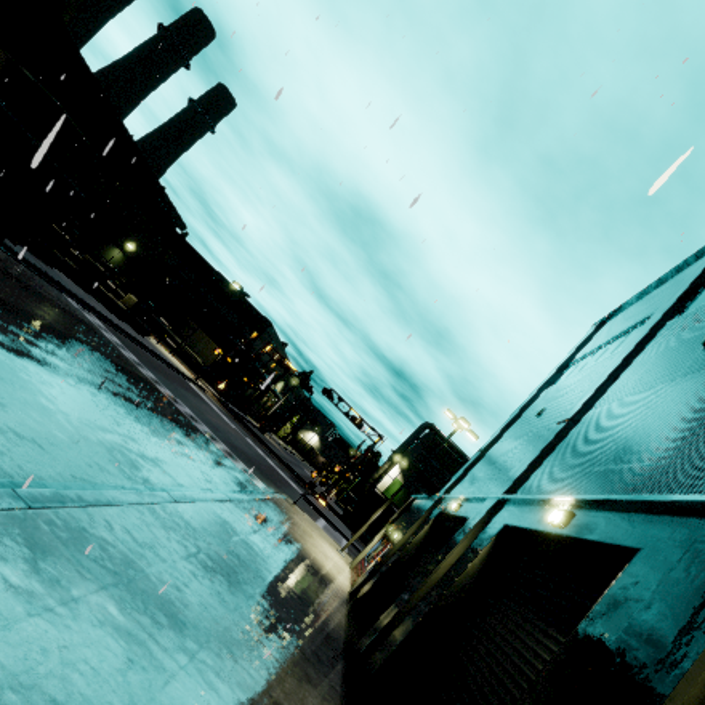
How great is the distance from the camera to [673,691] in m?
2.97

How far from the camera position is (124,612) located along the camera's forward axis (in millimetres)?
5600

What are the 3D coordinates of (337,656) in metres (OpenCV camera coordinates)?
(-0.32, 6.34, 10.04)

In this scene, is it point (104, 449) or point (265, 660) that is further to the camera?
point (104, 449)

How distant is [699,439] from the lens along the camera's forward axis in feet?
19.5

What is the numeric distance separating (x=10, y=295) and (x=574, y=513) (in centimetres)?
1748

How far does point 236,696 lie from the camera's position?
5835 mm

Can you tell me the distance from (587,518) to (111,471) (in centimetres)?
875

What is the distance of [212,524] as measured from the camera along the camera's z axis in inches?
455

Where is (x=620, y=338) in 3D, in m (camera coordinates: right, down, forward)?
(8.69, -0.39, 16.09)

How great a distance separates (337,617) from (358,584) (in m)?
4.71

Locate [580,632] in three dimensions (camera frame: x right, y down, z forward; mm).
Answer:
(2306, 2832, 4717)

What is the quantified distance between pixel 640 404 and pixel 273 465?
129ft

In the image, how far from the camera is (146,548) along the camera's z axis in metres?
7.59

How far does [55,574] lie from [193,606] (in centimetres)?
238

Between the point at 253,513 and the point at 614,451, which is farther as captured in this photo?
the point at 253,513

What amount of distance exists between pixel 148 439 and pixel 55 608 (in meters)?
10.8

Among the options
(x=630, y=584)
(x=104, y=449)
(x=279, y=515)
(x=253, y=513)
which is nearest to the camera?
(x=630, y=584)

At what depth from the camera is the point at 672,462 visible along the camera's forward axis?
6.06m

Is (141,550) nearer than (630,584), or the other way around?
(630,584)

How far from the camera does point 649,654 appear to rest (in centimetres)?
341

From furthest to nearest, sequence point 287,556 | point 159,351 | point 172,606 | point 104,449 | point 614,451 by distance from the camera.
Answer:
point 159,351 > point 287,556 > point 104,449 > point 614,451 > point 172,606

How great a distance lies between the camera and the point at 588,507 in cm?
683
